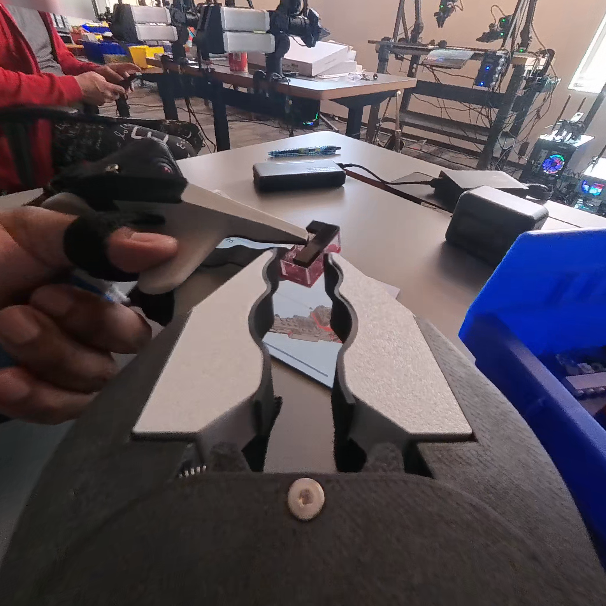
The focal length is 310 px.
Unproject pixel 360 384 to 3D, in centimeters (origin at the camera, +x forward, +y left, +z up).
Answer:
(7.6, -1.4, -1.9)

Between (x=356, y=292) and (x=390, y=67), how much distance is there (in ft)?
13.144

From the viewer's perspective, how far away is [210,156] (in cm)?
52.3

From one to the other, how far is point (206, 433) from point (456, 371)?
0.060 metres

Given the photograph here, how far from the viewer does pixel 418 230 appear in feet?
1.226

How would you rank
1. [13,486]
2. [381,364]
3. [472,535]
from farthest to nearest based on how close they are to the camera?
[13,486] → [381,364] → [472,535]

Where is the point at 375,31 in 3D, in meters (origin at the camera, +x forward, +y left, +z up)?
(3.337, -0.817, 3.069)

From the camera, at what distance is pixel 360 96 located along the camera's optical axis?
49.25 inches

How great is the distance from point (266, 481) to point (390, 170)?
55.8cm

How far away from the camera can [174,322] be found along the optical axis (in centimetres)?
9.2

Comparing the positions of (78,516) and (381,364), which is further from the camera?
(381,364)

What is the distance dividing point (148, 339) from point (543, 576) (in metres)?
0.164

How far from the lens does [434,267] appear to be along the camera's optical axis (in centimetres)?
31.8

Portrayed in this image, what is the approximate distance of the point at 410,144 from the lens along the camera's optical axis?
138.83 inches

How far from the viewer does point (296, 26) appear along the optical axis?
3.525 ft

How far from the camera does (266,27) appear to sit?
3.361 ft

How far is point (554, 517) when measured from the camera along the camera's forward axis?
5.5cm

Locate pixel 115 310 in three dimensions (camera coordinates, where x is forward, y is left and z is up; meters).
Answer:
(0.150, 0.089, -0.003)

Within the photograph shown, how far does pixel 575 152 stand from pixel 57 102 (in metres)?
2.867

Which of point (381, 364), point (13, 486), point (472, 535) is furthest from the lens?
point (13, 486)

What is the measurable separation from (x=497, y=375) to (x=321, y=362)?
0.108m

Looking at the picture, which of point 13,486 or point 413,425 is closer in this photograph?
point 413,425

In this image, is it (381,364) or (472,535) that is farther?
(381,364)
